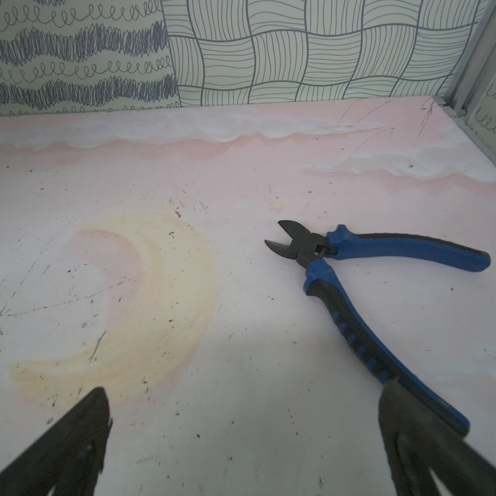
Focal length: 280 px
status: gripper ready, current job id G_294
> The yellow crescent @ (170, 301) sideways from the fingers: how far in inches?
About 2.0 inches left.
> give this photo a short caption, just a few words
open cutting pliers beside a painted moon
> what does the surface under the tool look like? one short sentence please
it's a pale pink and white surface with a soft yellow moon on it and lots of dark specks and scratches.
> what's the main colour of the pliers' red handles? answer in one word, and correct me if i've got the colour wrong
blue
> How far is the yellow crescent @ (170, 301) from me, looking through this camera in inches?
That's 7.8 inches.
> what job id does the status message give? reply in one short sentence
the current job id is G_294.
